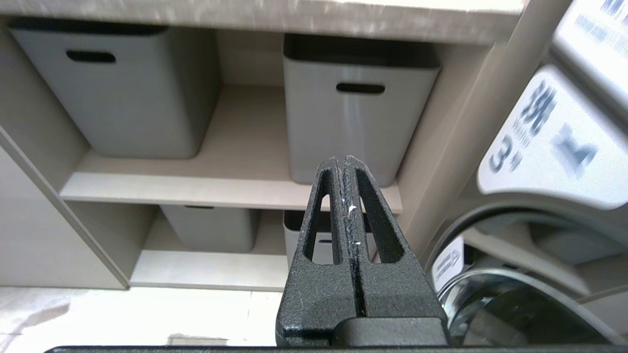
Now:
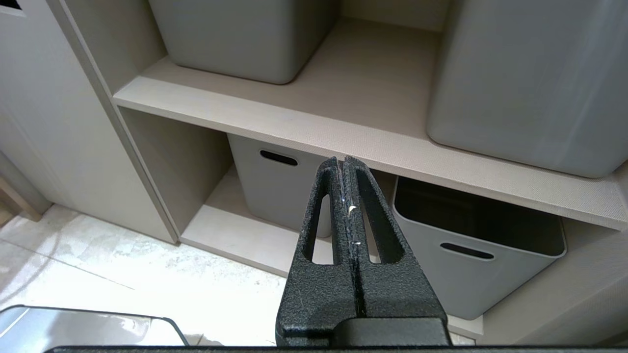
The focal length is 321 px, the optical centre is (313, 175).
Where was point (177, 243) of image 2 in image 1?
[127, 287]
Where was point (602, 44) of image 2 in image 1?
[354, 132]
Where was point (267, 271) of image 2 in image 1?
[209, 289]
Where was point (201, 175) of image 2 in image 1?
[135, 227]
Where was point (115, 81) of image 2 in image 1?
[56, 181]
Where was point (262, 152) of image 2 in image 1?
[185, 205]
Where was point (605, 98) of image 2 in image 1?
[368, 152]
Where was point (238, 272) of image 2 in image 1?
[185, 296]
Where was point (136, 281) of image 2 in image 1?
[98, 329]
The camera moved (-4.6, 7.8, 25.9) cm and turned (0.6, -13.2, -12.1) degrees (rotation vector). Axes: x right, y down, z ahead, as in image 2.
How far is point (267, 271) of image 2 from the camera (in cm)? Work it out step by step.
In image 1: (209, 289)
Lens distortion: small
Corrected for the turn = (209, 289) rotated by (-0.6, 13.2, 12.1) degrees = (265, 271)
Shift in x = 265 - 267 = -2 px, too small to triangulate
Estimated depth ≈ 78.1 cm
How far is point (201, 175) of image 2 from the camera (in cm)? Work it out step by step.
In image 1: (135, 227)
Lens distortion: small
Corrected for the turn = (135, 227) rotated by (-0.6, 13.2, 12.1) degrees = (215, 198)
Shift in y = 198 - 175 = 23 px
Pixels from centre = 198 - 175 = 23 px
Depth = (focal length * move down - pixels from centre * move ahead) / shift = (321 * 7.8 - 23 * 25.9) / 23 = (2503.8 - 595.7) / 23 = 1908.1 / 23 = 83.0 cm
